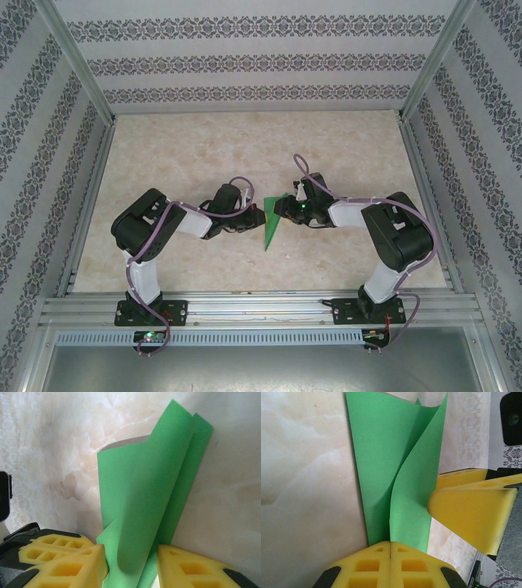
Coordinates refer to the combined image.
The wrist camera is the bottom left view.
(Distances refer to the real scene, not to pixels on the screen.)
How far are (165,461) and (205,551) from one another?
4.7 centimetres

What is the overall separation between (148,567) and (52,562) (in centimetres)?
5.3

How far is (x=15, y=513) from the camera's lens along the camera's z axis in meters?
0.395

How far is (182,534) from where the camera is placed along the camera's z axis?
0.083 meters

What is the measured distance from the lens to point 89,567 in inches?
2.57

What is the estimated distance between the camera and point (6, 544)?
0.420ft

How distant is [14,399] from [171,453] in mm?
317

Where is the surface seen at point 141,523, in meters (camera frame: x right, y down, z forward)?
(0.005, 0.015, 0.078)

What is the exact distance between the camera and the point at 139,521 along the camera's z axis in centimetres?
7.8

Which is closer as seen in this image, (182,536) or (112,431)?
(182,536)

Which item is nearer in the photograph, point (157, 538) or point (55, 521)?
point (157, 538)

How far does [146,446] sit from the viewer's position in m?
0.072

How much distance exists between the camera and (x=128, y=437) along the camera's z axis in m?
0.100

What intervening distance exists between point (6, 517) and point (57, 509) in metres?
0.062

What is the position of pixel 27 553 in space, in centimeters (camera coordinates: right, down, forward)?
(-7.5, 4.5, 11.7)

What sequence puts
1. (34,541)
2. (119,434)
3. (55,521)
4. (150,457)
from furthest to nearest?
(55,521)
(34,541)
(119,434)
(150,457)

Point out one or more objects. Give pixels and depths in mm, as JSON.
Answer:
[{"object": "paper", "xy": [146, 498], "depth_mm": 74}]

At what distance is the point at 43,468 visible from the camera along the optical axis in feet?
0.696
